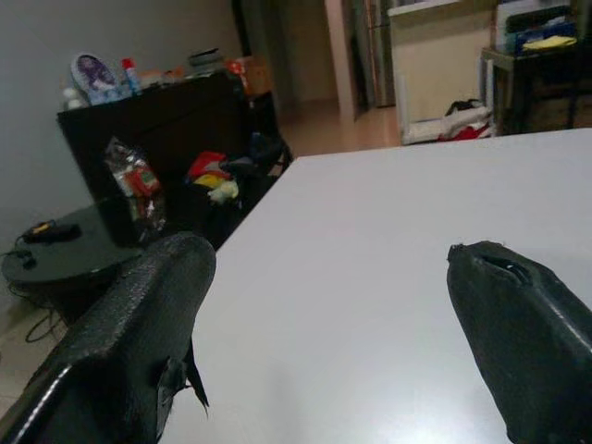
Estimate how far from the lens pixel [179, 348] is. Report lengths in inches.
3.1 in
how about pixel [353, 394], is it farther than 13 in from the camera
no
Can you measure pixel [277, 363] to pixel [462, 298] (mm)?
222 mm
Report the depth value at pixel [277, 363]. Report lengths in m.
0.289 m
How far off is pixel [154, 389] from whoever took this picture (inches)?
2.7 in
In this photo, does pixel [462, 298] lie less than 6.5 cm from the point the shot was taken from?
no
